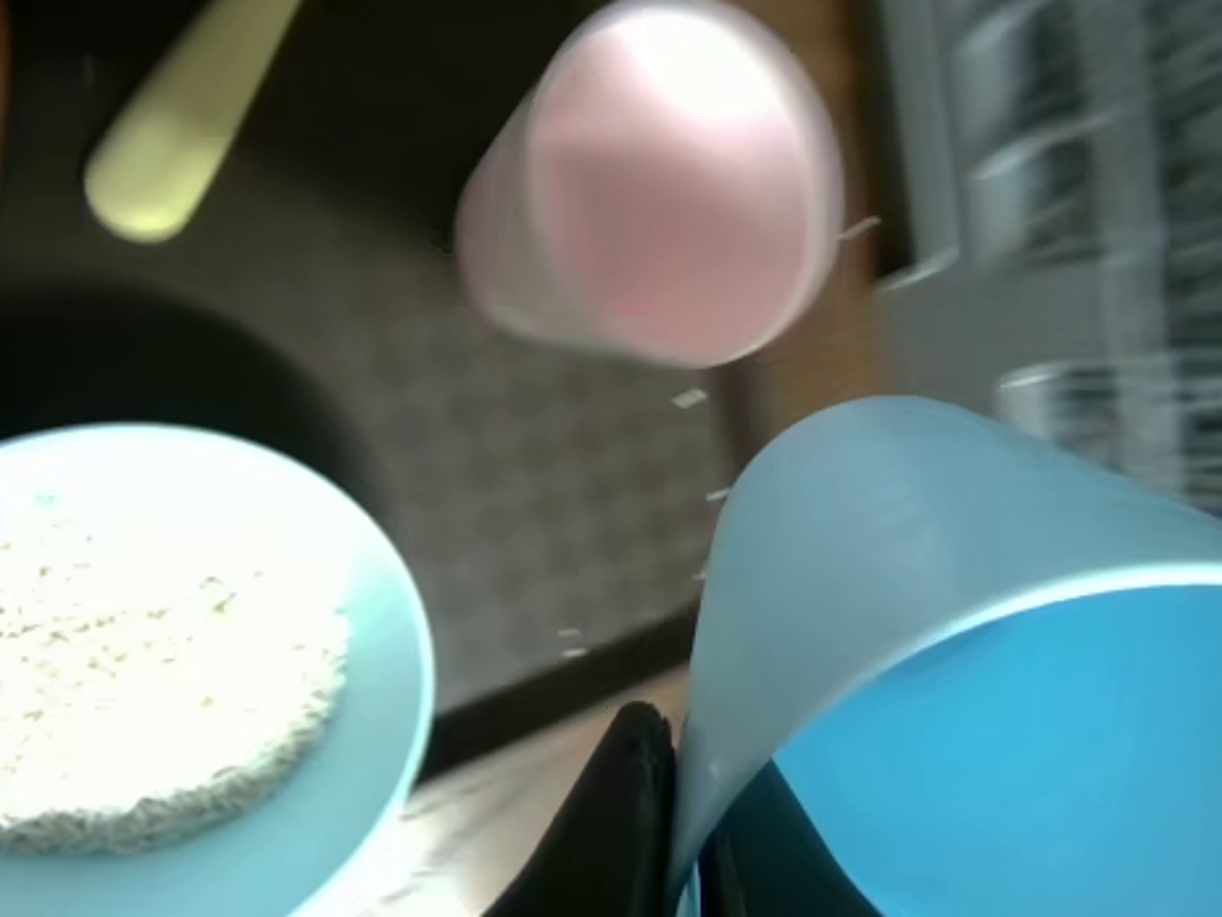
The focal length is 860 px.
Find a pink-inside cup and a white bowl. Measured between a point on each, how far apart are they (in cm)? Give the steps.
Pink-inside cup: at (654, 193), depth ≈ 20.2 cm
White bowl: at (291, 860), depth ≈ 20.1 cm
Difference in the image plane ≈ 17.9 cm
Depth difference = 20.2 - 20.1 = 0.1 cm
Distance = √(difference in the image plane² + depth difference²) = √(17.9² + 0.1²) = 17.9 cm
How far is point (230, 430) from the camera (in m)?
0.218
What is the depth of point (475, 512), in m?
0.254
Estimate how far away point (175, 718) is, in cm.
21.2
